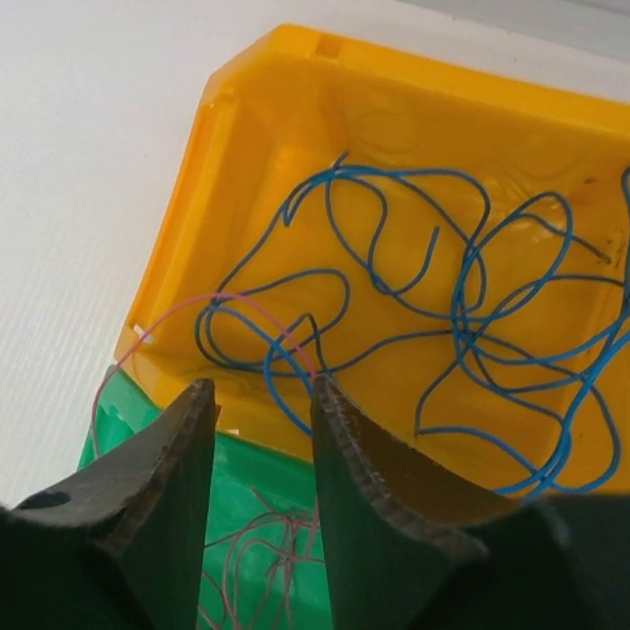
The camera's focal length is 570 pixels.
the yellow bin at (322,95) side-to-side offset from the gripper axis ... Right: 1.9 cm
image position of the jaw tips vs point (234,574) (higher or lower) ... Higher
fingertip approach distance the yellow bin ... 9.4 cm
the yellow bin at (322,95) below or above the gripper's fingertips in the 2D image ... Above
